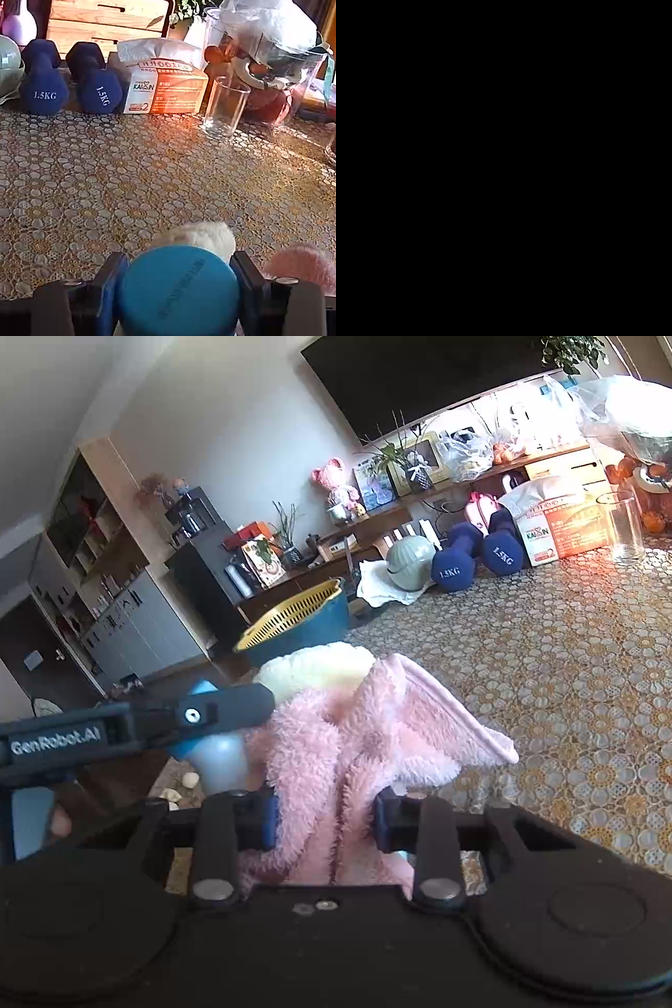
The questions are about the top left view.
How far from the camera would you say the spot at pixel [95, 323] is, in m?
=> About 0.097 metres
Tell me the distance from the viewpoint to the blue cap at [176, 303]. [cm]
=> About 11.6 centimetres
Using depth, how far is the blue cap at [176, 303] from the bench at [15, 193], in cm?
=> About 30.7 centimetres
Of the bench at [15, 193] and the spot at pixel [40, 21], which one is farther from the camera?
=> The spot at pixel [40, 21]
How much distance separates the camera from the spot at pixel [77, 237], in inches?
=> About 14.0 inches
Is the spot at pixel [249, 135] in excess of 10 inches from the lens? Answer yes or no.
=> Yes
